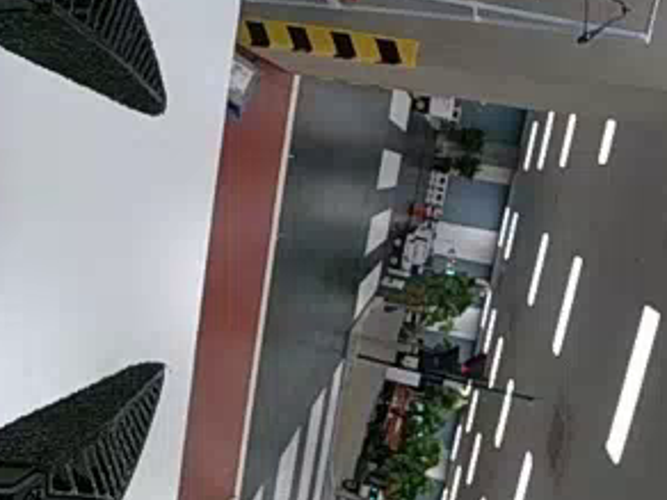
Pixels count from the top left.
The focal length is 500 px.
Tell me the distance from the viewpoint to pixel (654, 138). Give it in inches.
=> 168.2 inches
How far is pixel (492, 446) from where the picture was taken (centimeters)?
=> 909.4 centimeters
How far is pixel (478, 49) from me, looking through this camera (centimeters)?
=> 185.4 centimeters
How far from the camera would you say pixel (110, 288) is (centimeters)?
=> 41.5 centimeters
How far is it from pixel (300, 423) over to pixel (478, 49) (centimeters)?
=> 421.6 centimeters
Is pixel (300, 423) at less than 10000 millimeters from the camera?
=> Yes
